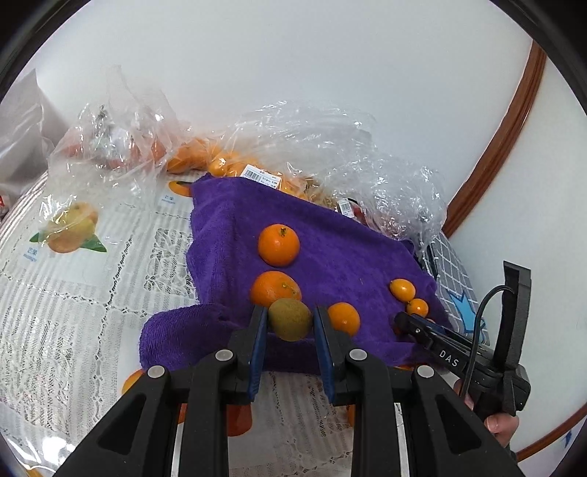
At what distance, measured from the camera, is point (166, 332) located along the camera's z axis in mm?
106

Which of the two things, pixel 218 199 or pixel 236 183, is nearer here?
pixel 218 199

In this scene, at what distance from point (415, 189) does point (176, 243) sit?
1.323 ft

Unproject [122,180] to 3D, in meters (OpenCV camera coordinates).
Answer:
(-0.185, -0.081, 0.188)

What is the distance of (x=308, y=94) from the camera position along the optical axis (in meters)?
0.328

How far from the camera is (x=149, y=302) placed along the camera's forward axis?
0.138 m

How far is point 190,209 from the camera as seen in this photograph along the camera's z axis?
9.23 inches

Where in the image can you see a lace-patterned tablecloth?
(55, 312)

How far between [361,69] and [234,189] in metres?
0.342

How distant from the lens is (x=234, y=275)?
179 millimetres

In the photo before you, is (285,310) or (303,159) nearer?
(285,310)

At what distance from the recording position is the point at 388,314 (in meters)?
0.262

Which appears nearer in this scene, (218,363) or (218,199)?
(218,363)

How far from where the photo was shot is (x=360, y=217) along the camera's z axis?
38.3 cm

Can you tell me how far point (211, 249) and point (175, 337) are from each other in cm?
7.8

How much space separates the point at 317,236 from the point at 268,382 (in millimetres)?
215

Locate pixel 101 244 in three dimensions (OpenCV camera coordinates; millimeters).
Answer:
(-163, -8, 143)

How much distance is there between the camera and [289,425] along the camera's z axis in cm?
12.2
